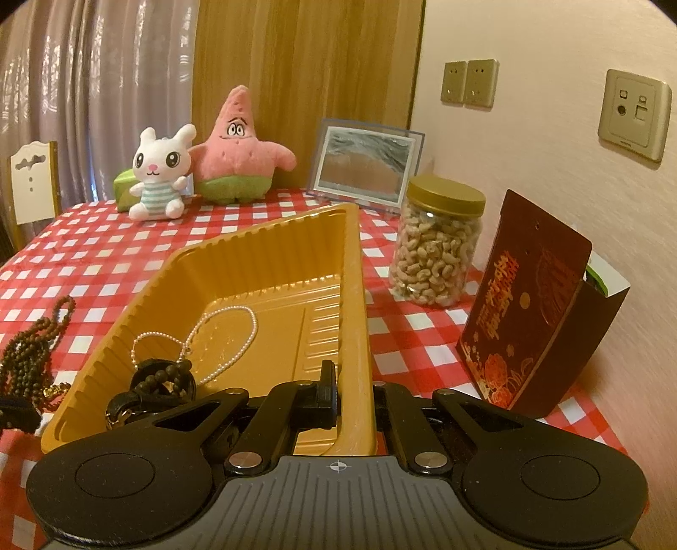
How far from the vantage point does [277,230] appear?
0.286 metres

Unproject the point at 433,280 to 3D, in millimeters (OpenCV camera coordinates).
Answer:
(109, -14, 352)

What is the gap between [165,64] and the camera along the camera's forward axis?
1036mm

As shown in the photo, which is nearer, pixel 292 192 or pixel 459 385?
pixel 459 385

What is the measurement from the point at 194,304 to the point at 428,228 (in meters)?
0.256

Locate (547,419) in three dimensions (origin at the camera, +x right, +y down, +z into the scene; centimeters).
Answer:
(19.5, 11.8, 23.0)

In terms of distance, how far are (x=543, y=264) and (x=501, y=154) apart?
0.301 meters

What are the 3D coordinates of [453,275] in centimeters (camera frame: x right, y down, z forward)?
(13.3, -2.0, 34.9)

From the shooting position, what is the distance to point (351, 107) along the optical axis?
62.4cm

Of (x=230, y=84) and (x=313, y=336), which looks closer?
(x=313, y=336)

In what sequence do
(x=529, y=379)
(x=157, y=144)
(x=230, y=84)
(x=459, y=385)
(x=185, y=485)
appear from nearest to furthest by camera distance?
(x=185, y=485)
(x=529, y=379)
(x=459, y=385)
(x=157, y=144)
(x=230, y=84)

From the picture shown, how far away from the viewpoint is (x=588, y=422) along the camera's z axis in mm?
221

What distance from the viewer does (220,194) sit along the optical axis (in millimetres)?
570

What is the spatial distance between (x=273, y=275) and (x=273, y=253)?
0.022 m

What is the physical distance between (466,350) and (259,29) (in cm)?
70.5

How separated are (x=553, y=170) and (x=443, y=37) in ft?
1.348

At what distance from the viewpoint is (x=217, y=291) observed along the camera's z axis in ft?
1.013

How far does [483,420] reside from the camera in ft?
0.229

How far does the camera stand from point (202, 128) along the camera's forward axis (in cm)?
58.3

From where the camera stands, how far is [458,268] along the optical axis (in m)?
0.346

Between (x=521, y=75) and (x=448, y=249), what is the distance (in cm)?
28.8

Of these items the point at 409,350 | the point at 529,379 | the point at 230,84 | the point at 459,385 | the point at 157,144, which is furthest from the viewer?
the point at 230,84
